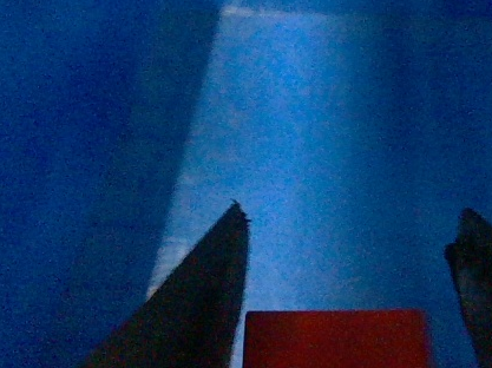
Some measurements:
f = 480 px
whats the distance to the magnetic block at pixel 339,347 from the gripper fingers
2.7 cm
